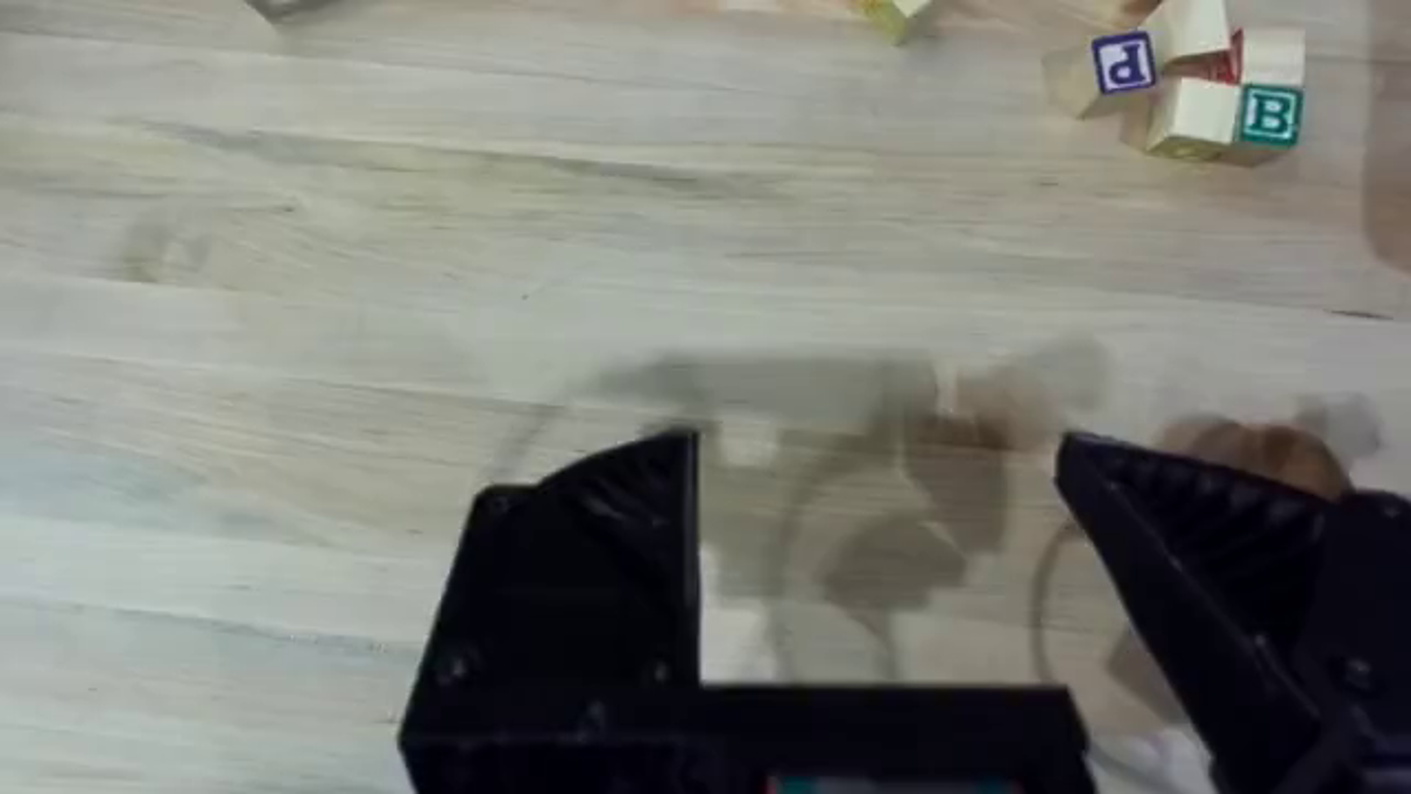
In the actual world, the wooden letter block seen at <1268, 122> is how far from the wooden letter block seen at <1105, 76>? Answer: around 8.3 cm
